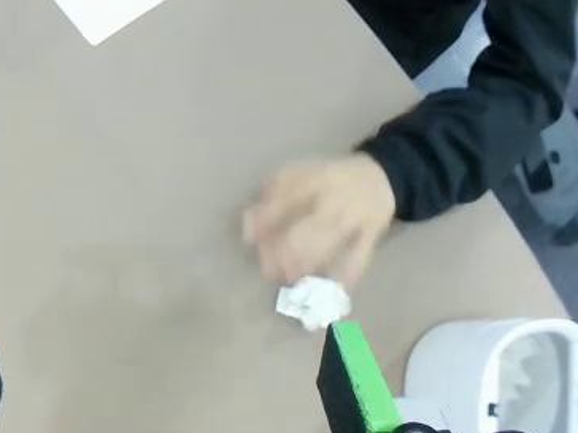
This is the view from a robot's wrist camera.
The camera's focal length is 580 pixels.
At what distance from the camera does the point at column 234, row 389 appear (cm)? 49.7 cm
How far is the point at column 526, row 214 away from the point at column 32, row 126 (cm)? 107.9 cm
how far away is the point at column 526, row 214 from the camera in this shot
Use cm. 123.7 cm
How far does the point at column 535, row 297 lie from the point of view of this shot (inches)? 23.6 in
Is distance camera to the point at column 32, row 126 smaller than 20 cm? no
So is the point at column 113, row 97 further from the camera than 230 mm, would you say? yes
